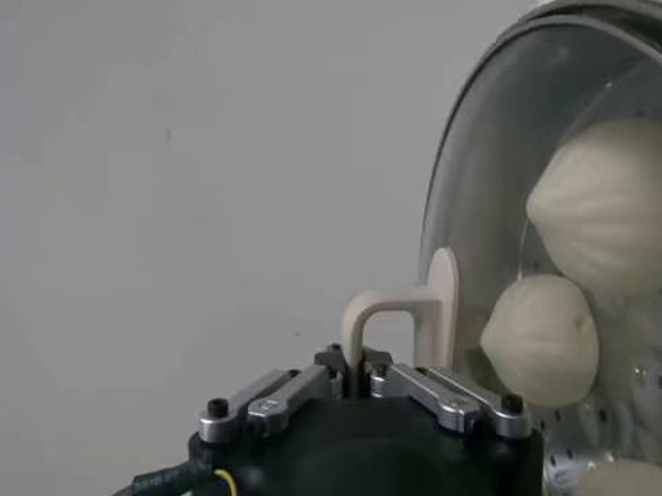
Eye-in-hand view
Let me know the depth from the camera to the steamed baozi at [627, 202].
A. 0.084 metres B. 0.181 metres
B
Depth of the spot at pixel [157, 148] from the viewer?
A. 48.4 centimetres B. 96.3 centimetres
A
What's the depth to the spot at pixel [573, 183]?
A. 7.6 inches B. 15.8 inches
A
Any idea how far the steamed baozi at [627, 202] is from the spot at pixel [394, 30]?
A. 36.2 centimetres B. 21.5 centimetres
A
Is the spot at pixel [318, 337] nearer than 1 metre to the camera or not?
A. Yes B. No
A
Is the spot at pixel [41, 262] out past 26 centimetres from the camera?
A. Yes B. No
A
